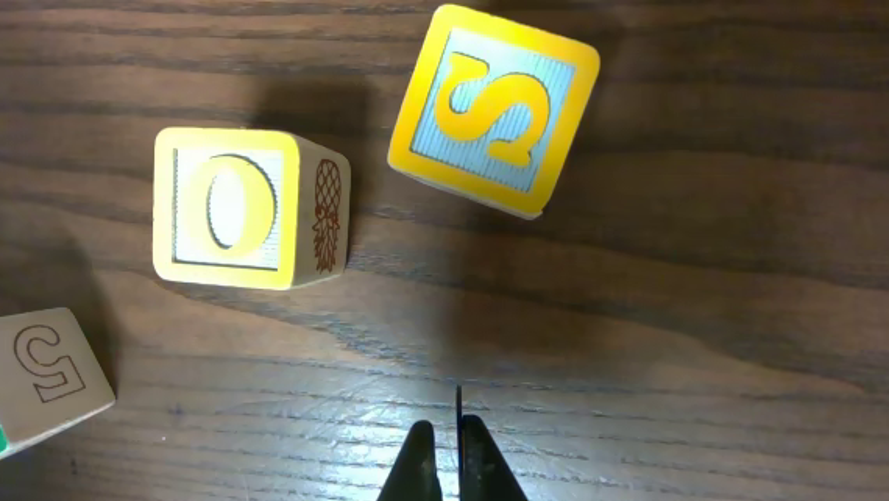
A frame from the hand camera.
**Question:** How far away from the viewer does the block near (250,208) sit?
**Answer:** 9.5 cm

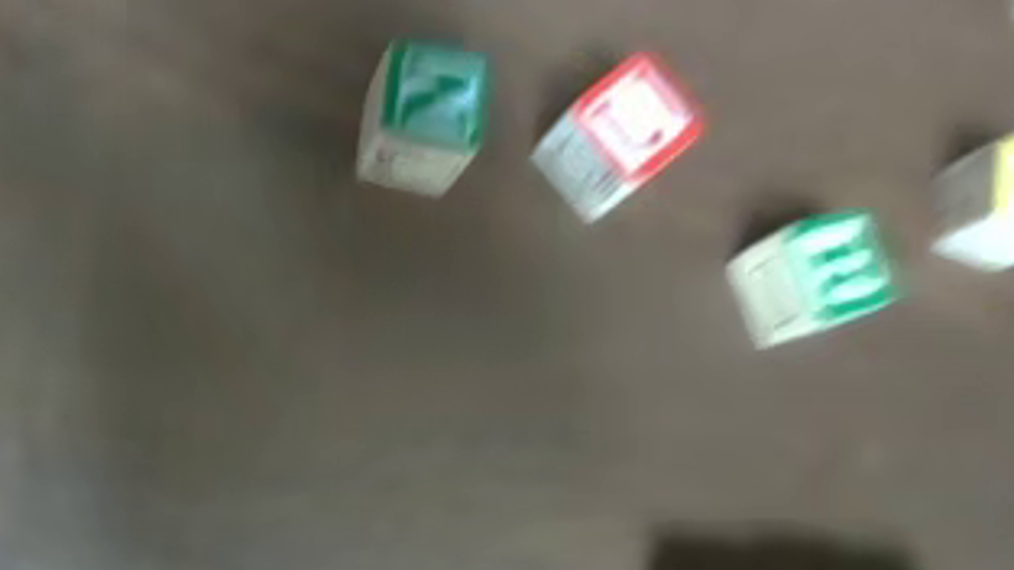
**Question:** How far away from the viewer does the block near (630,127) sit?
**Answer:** 30.1 cm

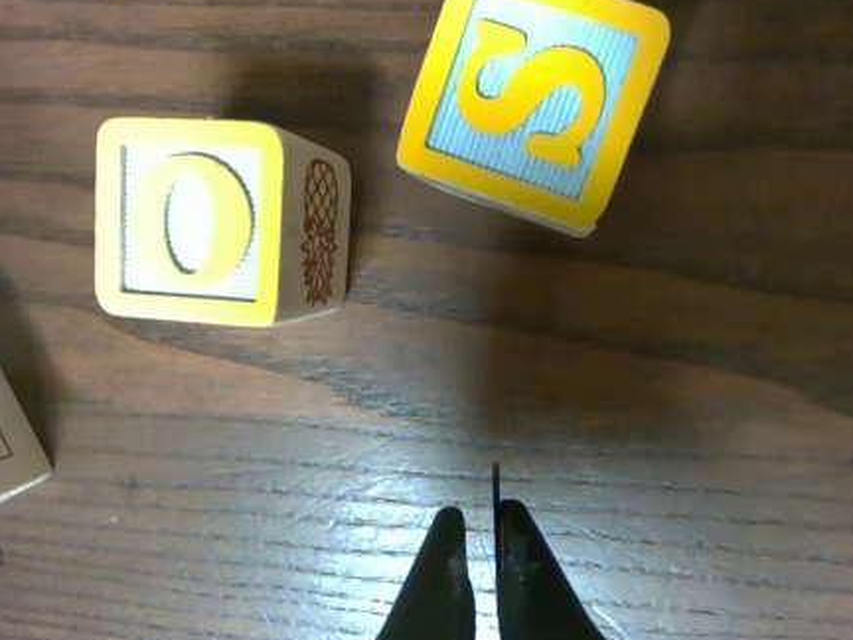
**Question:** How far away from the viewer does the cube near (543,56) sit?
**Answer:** 8.4 cm

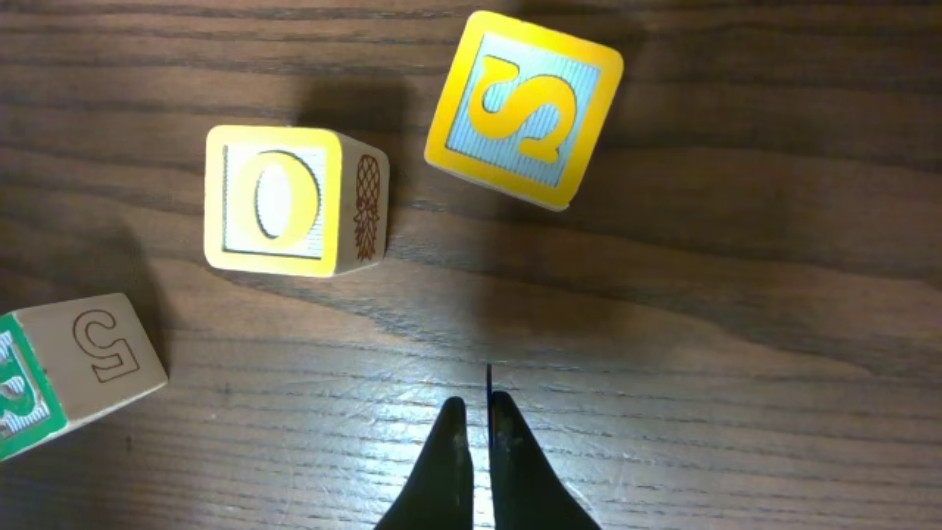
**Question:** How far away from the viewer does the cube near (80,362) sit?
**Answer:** 11.7 cm

